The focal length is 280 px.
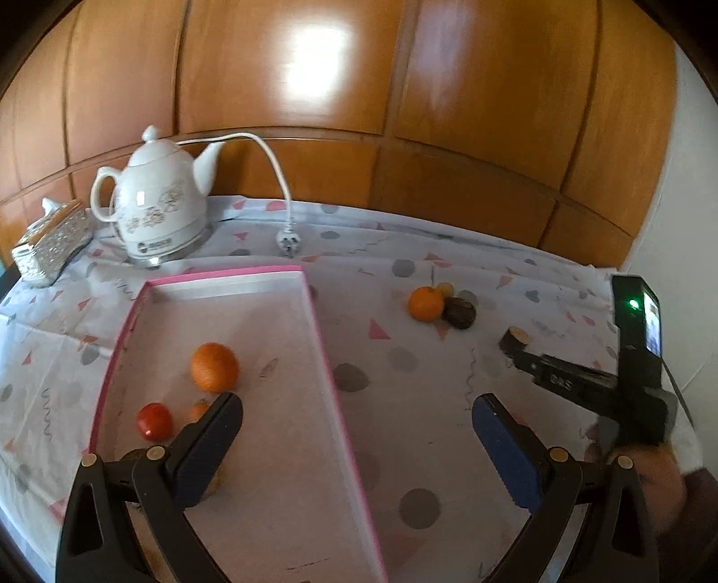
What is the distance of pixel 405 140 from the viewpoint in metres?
0.392

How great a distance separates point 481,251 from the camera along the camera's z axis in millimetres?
449

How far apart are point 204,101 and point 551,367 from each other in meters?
0.590

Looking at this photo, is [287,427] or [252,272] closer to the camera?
[287,427]

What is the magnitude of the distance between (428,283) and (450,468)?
0.245 metres

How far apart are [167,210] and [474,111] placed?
49.5 cm

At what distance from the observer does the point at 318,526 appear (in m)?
0.133

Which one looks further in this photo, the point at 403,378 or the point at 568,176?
the point at 568,176

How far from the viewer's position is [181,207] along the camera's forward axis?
29.8cm

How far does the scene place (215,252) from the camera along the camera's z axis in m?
0.348

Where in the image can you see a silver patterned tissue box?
[50,242]

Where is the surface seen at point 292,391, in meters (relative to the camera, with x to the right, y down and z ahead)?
(-0.051, 0.063, 0.208)

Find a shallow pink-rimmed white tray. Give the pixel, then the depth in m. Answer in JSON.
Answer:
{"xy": [311, 324], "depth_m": 0.242}

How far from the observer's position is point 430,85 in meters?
0.319

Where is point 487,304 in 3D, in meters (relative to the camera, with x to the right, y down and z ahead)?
(0.183, -0.010, 0.354)

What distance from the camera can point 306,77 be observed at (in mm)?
309

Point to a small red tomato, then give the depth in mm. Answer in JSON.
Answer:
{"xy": [155, 420], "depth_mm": 144}

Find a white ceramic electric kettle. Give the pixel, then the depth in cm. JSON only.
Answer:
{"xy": [159, 211], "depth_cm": 27.5}

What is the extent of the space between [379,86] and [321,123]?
0.114m

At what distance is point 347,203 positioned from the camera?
1.526ft

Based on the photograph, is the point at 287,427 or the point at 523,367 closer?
the point at 287,427
